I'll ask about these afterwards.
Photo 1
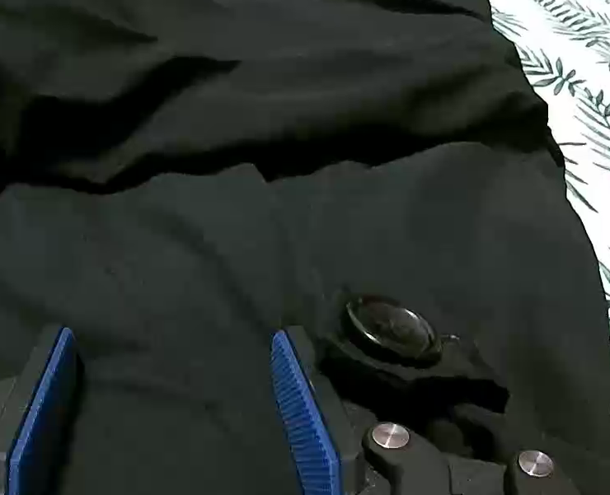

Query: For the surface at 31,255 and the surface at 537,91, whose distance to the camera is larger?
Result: It's the surface at 537,91.
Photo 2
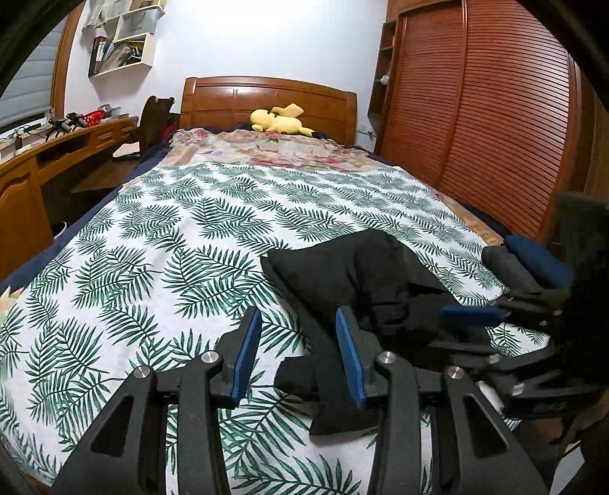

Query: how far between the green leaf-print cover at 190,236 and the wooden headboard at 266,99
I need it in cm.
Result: My estimate is 151 centimeters.
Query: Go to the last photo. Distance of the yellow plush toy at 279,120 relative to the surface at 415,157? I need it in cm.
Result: Around 90 centimeters, point to point.
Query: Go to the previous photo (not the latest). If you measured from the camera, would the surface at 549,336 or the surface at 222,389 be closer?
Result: The surface at 222,389 sits closer.
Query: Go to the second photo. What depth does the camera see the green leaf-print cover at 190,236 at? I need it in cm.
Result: 41 centimeters, roughly.
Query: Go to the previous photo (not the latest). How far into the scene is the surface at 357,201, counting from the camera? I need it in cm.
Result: Estimated at 18 centimeters.
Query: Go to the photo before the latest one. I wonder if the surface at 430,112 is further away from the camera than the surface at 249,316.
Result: yes
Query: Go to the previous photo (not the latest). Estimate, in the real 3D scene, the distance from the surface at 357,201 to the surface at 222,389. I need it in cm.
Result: Estimated: 9 centimeters.
